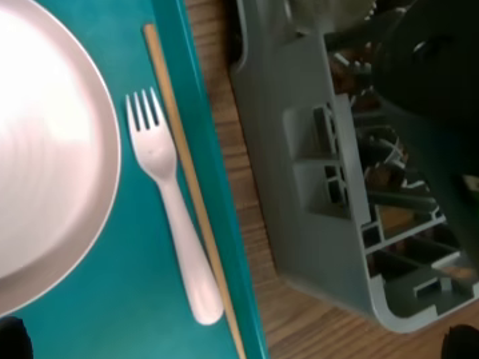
How far left/right, up/down and in/out from the fingertips is the wooden stick (millimeters)? Just the number. Positive means left and down and forward.
[+52, -39, +207]
How far does the white plastic fork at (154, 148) sit from the gripper fingertips (millimeters)? Just the number.
189
